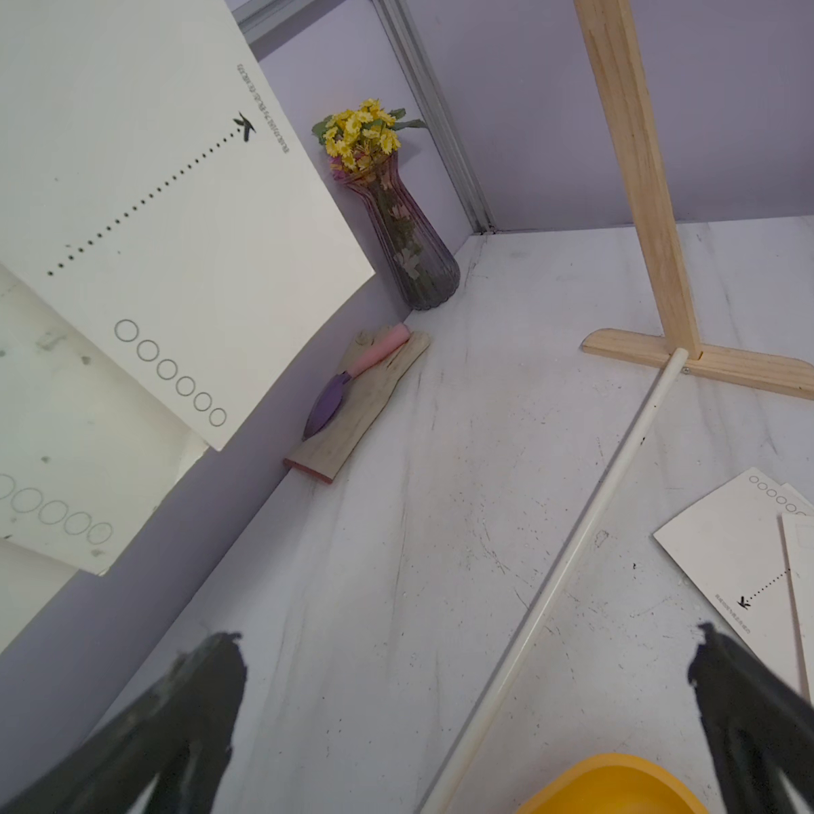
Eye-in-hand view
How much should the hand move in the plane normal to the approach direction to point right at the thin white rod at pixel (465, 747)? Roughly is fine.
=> Left 7 mm / down 267 mm.
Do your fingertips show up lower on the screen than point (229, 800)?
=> No.
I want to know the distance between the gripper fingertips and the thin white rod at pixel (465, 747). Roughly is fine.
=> 295 mm.
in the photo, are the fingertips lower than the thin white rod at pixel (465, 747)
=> No.
